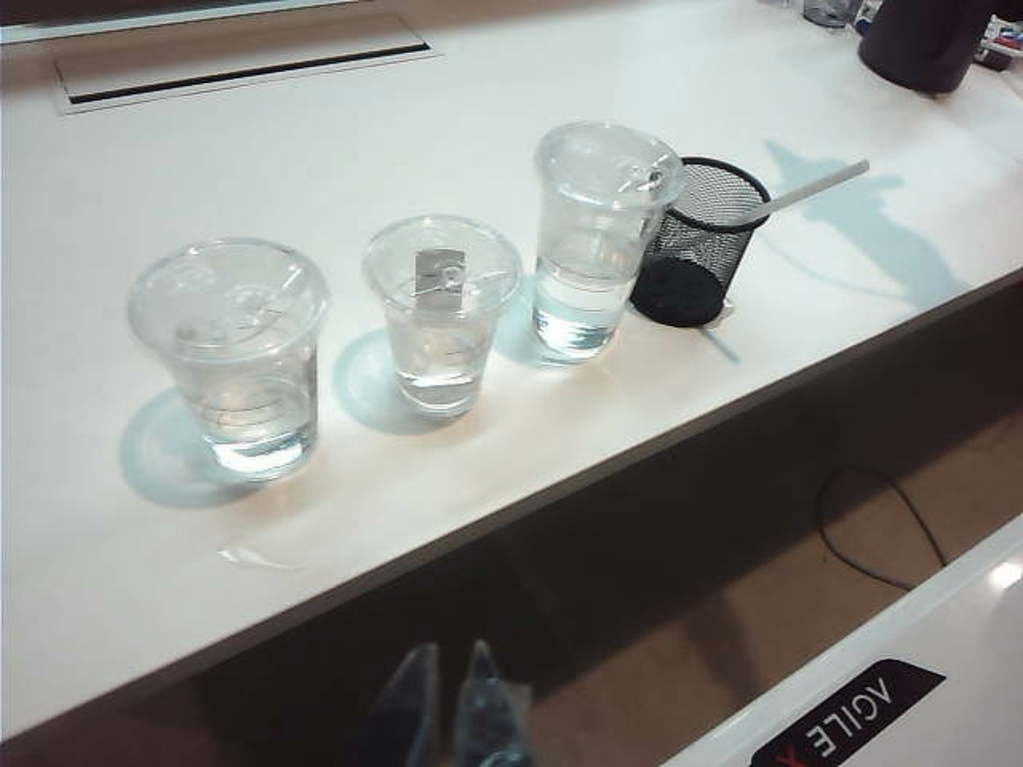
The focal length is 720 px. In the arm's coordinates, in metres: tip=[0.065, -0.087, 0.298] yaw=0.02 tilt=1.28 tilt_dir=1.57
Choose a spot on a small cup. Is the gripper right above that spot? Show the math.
Small cup: pixel (441, 272)
Where the gripper would land: below the picture
Error right in the picture: about -0.032 m
Error up in the picture: about 0.321 m
Picture right, in the arm's axes = (cos(yaw), sin(yaw)) = (cos(0.02), sin(0.02)) = (1.000, 0.020)
Picture up, in the arm's axes = (-sin(yaw), cos(yaw)) = (-0.020, 1.000)
Move = error right * picture right + error up * picture up = -0.032 * (1.000, 0.020) + 0.321 * (-0.020, 1.000) = (-0.038, 0.320) m
Goal = tip + move = (0.065, -0.087) + (-0.038, 0.320) = (0.027, 0.233) m
Distance to move = sqrt((-0.038)^2 + 0.320^2) = 0.322 m
Lined up (within 0.02 m)? 0.322 >= 0.02, so no
